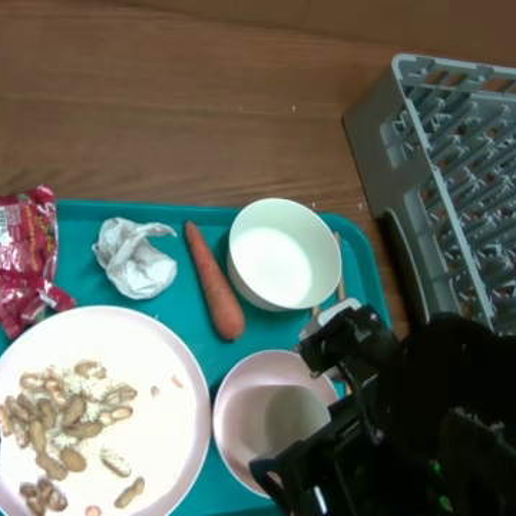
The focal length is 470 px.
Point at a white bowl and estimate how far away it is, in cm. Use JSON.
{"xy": [284, 250], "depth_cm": 48.2}
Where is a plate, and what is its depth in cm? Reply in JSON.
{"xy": [112, 336], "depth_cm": 41.3}
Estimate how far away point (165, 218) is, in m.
0.48
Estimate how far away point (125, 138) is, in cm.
51.9
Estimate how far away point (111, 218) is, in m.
0.47
